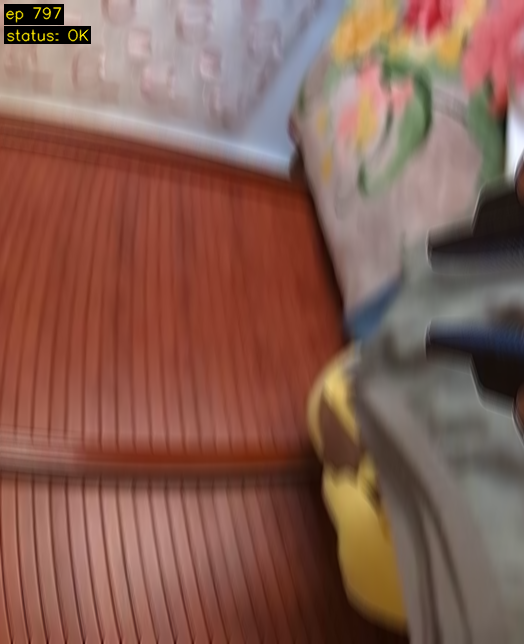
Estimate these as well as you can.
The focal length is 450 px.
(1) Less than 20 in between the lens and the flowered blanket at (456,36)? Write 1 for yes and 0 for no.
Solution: 0
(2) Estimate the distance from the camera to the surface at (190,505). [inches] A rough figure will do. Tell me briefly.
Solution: About 28 in.
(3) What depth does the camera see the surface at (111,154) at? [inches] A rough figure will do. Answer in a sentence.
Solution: That's 41 in.
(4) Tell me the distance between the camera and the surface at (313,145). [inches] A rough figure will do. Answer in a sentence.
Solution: It's 40 in away.
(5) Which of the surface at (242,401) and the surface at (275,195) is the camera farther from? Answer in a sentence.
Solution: That's the surface at (275,195).
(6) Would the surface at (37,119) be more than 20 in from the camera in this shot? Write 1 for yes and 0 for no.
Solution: 1
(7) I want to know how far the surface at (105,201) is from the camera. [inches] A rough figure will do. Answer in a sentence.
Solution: The depth is 38 in.
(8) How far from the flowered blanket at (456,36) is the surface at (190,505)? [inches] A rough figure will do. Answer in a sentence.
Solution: I get 37 in.
